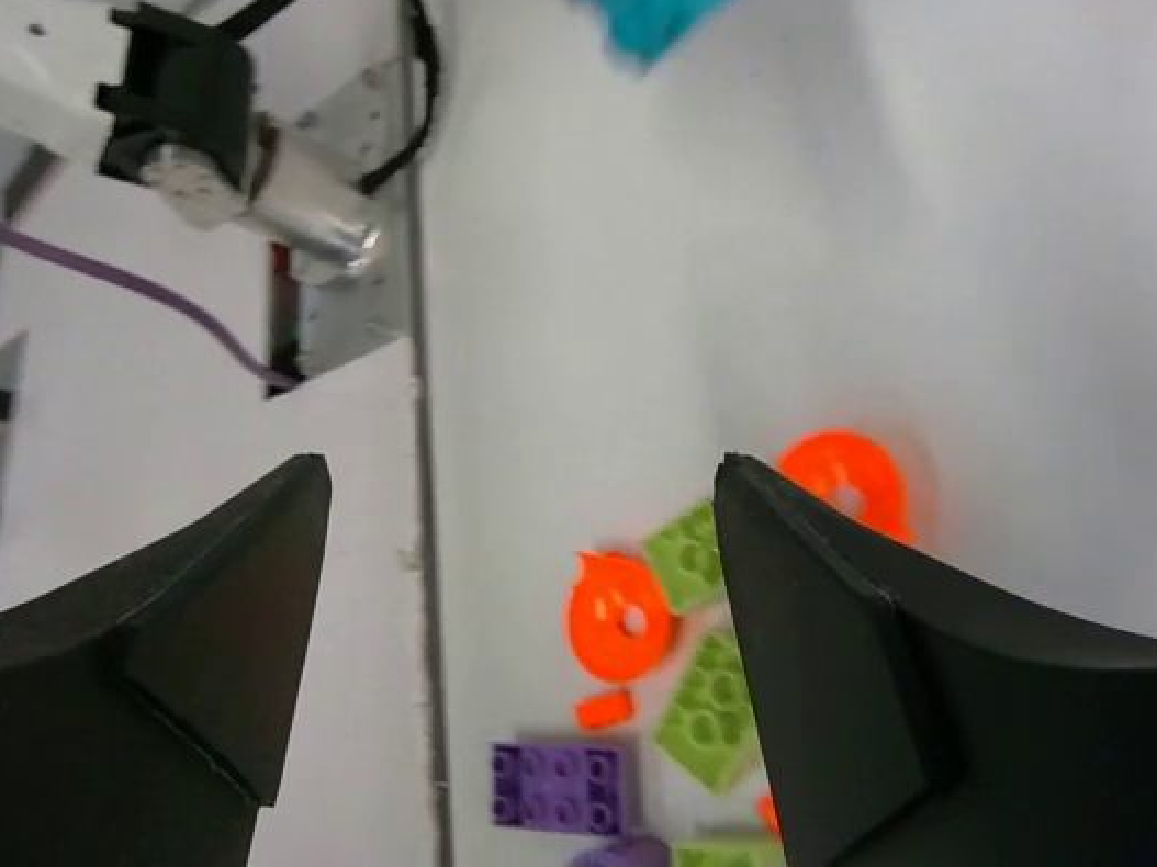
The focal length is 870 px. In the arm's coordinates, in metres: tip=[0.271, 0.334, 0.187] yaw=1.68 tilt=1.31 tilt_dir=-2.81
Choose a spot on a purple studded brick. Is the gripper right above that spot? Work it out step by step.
Purple studded brick: at (556, 789)
Going straight down, the gripper lands at: (887, 579)
Offset right in the picture ≈ -0.131 m
Offset up in the picture ≈ -0.071 m
Picture right, in the arm's axes = (cos(yaw), sin(yaw)) = (cos(1.68), sin(1.68)) = (-0.109, 0.994)
Picture up, in the arm's axes = (-sin(yaw), cos(yaw)) = (-0.994, -0.109)
Move = offset right · picture right + offset up · picture up = -0.131 · (-0.109, 0.994) + (-0.071) · (-0.994, -0.109) = (0.085, -0.122) m
Target = tip + move = (0.271, 0.334) + (0.085, -0.122) = (0.356, 0.212) m
Length of the move = √(0.085² + (-0.122)²) = 0.149 m
Lined up (within 0.02 m)? 0.149 ≥ 0.02, so no
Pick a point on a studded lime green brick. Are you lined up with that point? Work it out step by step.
Studded lime green brick: at (708, 734)
Going straight down, the gripper lands at: (887, 579)
Offset right in the picture ≈ -0.064 m
Offset up in the picture ≈ -0.050 m
Picture right, in the arm's axes = (cos(yaw), sin(yaw)) = (cos(1.68), sin(1.68)) = (-0.109, 0.994)
Picture up, in the arm's axes = (-sin(yaw), cos(yaw)) = (-0.994, -0.109)
Move = offset right · picture right + offset up · picture up = -0.064 · (-0.109, 0.994) + (-0.050) · (-0.994, -0.109) = (0.057, -0.058) m
Target = tip + move = (0.271, 0.334) + (0.057, -0.058) = (0.328, 0.276) m
Length of the move = √(0.057² + (-0.058)²) = 0.081 m
Lined up (within 0.02 m)? 0.081 ≥ 0.02, so no
